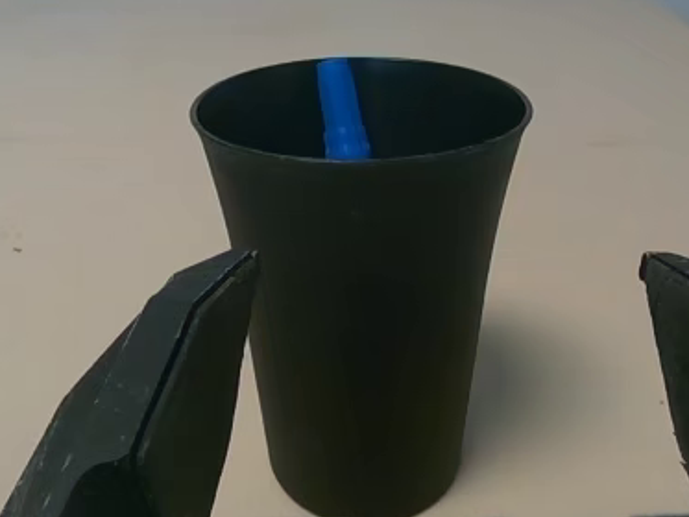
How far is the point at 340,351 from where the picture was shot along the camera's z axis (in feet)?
0.585

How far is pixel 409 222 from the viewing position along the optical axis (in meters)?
0.158

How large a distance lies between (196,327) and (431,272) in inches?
3.26

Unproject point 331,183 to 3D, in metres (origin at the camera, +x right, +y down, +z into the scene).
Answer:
(-0.002, -0.016, 0.150)

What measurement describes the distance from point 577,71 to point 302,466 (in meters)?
0.512

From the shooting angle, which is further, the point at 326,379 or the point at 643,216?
the point at 643,216

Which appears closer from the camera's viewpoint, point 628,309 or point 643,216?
point 628,309

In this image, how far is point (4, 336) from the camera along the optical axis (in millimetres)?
292

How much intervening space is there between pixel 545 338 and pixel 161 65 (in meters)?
0.474

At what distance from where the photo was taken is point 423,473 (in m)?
0.209

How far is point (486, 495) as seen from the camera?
0.713 ft

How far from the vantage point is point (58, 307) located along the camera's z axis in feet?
1.017

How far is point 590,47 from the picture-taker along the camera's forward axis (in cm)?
69.3

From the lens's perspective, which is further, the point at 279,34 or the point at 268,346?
the point at 279,34

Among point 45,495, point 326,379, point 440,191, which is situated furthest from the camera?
point 326,379

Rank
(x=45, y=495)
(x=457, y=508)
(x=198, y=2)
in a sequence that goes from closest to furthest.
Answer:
(x=45, y=495) → (x=457, y=508) → (x=198, y=2)

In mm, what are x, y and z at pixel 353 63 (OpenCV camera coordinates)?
(3, -57, 212)

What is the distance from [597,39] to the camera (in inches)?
28.22

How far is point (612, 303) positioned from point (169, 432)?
0.832ft

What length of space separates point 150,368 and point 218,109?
0.114m

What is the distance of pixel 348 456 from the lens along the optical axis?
0.198 m

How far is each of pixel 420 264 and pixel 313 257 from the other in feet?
0.081

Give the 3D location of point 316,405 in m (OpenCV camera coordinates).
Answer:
(-0.007, 0.037, 0.190)
